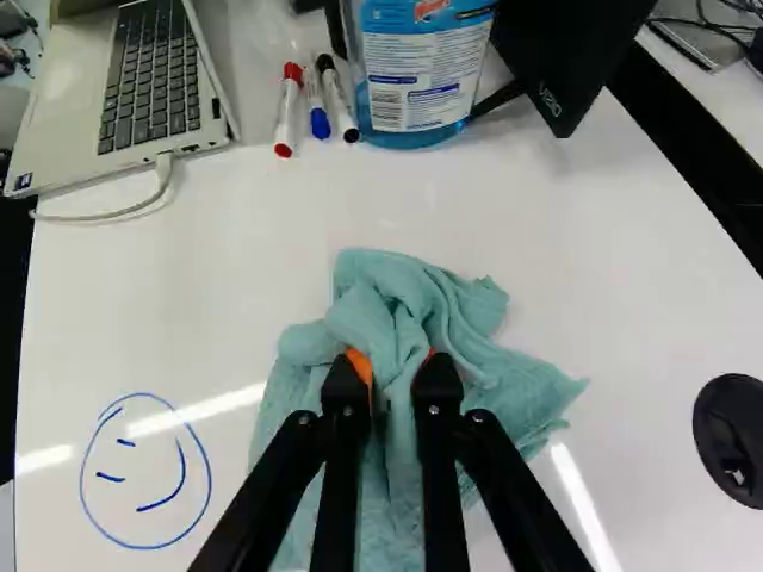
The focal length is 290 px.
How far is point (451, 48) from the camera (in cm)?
20.1
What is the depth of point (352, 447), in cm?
11.1
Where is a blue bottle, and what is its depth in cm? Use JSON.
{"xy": [417, 72], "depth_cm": 21.1}
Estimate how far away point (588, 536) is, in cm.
17.4
